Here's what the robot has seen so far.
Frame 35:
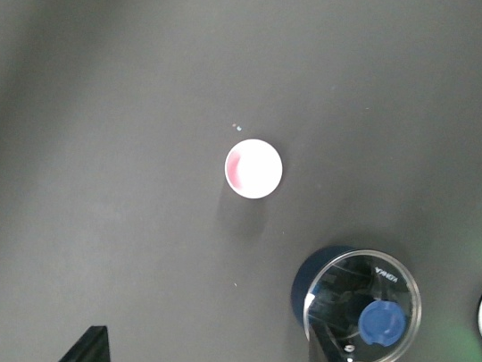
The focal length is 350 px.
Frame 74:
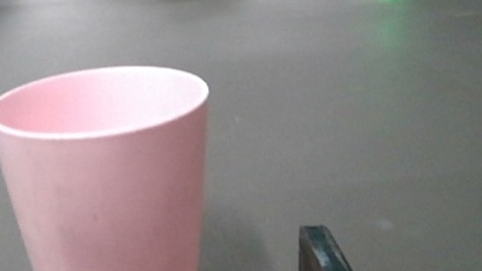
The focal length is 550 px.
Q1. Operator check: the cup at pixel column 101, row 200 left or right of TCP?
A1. left

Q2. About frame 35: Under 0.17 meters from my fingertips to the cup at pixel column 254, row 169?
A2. No.

